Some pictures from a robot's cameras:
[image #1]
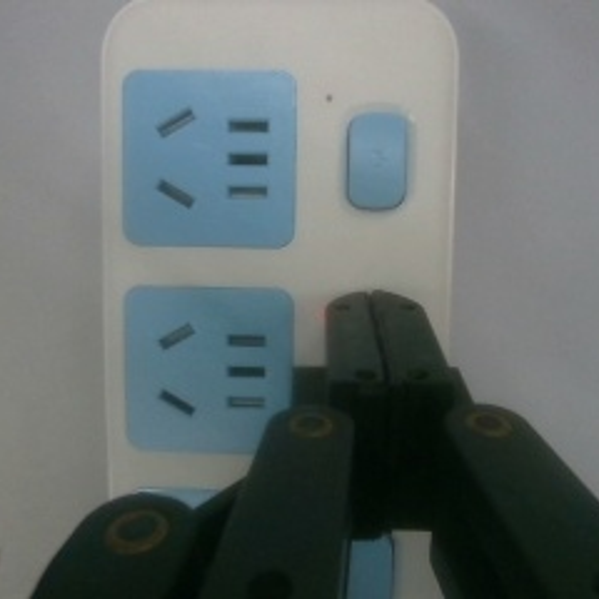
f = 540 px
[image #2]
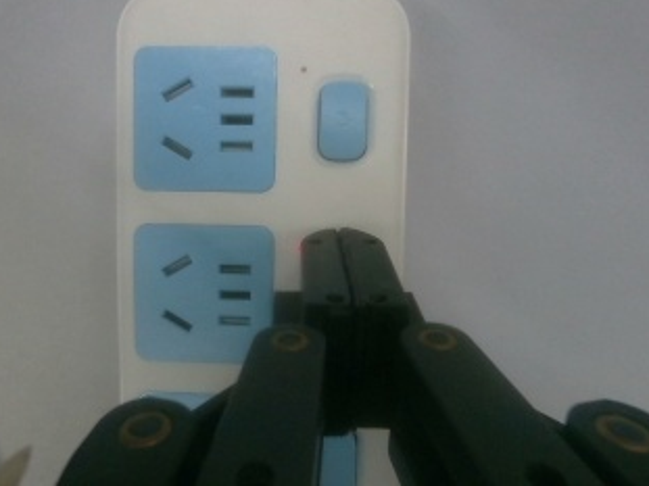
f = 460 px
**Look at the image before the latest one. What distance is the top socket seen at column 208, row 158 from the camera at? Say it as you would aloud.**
Four inches

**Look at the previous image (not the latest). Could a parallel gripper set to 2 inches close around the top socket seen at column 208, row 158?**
Yes

